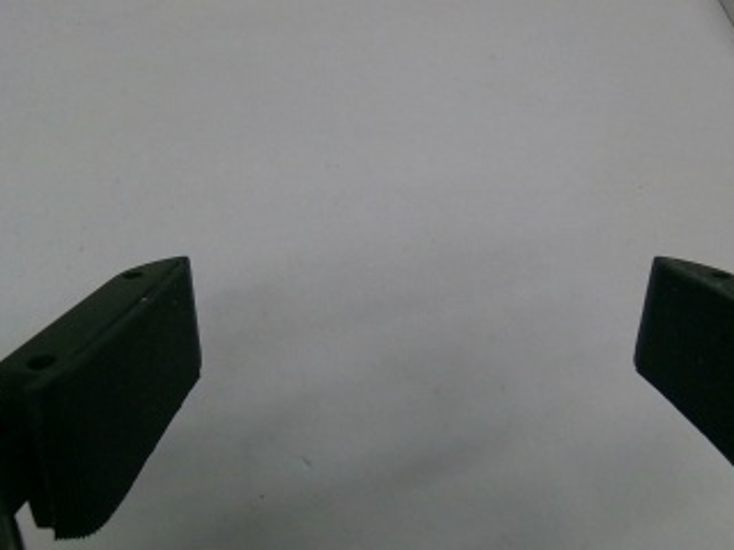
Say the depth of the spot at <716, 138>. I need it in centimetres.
19.0 centimetres
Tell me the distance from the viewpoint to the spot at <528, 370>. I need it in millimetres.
131 millimetres
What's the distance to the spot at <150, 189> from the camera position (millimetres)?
147 millimetres
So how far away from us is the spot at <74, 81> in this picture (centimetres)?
16.6 centimetres
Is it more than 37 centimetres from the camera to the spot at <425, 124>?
no
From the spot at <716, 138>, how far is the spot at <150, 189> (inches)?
8.2 inches
